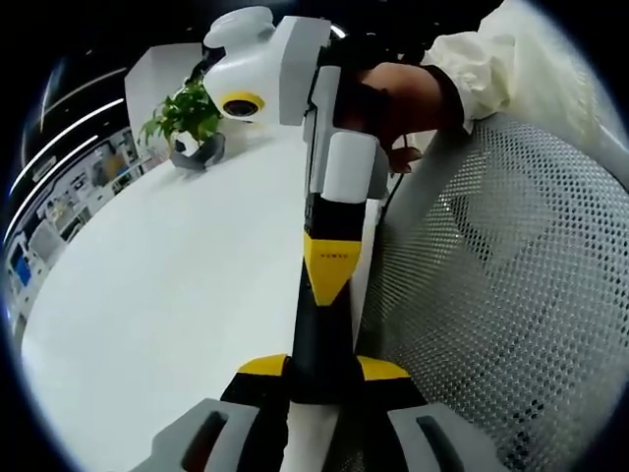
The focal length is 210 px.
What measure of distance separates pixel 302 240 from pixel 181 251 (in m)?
0.160

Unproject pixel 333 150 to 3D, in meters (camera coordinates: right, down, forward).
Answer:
(0.003, -0.042, 0.079)

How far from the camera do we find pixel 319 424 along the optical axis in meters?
0.093

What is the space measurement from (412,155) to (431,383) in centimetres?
14.6

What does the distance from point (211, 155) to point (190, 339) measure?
540mm

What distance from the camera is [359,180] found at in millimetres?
85

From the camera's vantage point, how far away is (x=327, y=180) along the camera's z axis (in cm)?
8.5

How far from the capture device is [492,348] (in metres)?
0.064

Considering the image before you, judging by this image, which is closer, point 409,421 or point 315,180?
point 409,421

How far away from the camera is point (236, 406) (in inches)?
2.04

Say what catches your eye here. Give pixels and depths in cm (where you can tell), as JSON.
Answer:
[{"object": "white table", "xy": [168, 286], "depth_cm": 17.7}, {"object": "slim black remote control", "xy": [318, 328], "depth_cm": 11.9}, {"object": "green potted plant", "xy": [183, 115], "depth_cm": 40.6}, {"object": "cream sleeve", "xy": [491, 50]}]

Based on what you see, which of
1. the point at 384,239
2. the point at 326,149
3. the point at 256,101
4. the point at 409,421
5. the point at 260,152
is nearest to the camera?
the point at 409,421

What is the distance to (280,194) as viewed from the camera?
0.993ft

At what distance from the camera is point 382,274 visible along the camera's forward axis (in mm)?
177

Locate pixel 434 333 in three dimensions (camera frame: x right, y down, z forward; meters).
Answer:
(0.065, 0.048, 0.104)

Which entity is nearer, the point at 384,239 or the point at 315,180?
the point at 315,180

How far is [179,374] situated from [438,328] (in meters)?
0.188

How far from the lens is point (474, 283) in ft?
0.300
